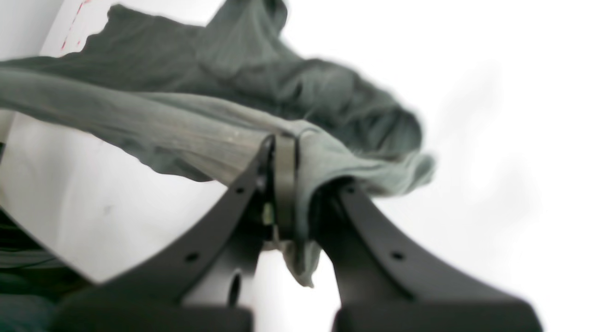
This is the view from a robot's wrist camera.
depth of the surface at (493, 266)

approx. 0.207 m

Tell me the distance from the viewpoint to the surface at (129, 238).

approx. 0.353 m

What's the depth to the surface at (463, 236)?

approx. 0.218 m

